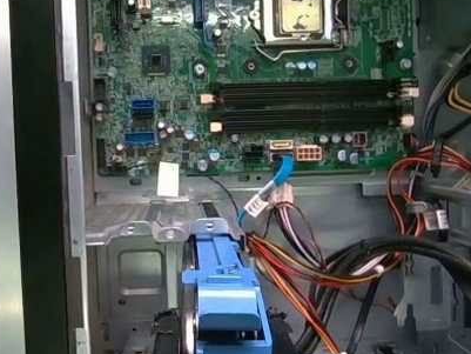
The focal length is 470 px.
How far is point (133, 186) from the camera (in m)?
0.367
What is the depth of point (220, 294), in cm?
13.4
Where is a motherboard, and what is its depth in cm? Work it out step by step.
Position in the image: (253, 25)
Edge pixels: (90, 23), (412, 18)
Span in pixels = sqrt((412 - 90)**2 + (23 - 18)**2) = 322 px
Actual span ~ 24.9 cm
Depth = focal length * actual span / span in pixels = 470 * 24.9 / 322 = 36.3 cm
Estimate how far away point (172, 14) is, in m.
0.355
